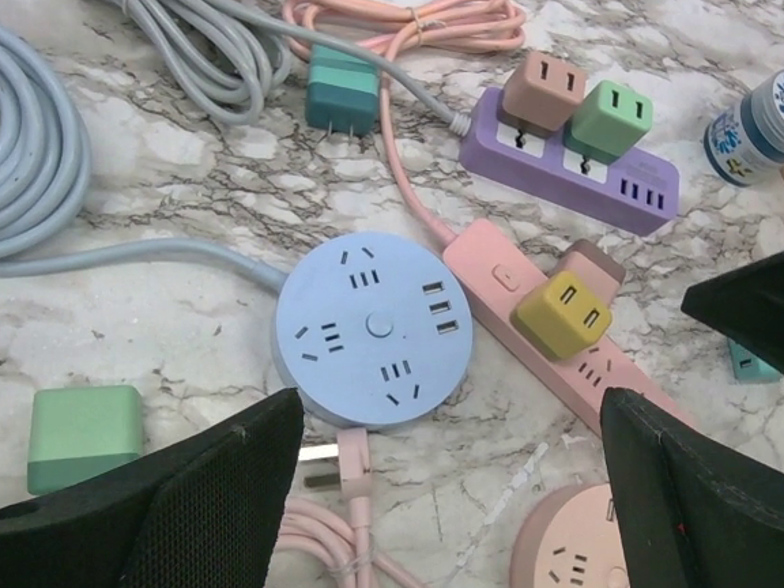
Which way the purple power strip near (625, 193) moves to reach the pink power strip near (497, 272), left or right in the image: left.
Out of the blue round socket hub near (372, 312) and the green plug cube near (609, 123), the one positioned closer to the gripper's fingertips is the blue round socket hub.
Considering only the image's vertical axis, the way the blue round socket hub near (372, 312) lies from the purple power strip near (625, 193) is down.
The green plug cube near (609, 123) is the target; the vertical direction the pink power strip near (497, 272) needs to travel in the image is up.
